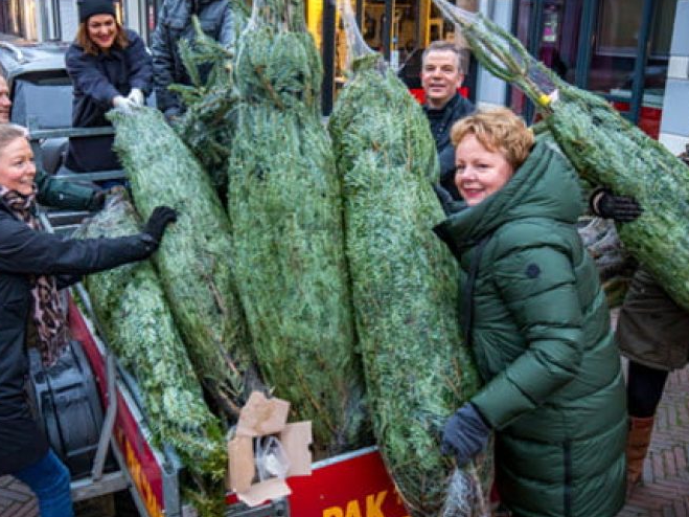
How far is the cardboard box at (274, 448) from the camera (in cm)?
187.0
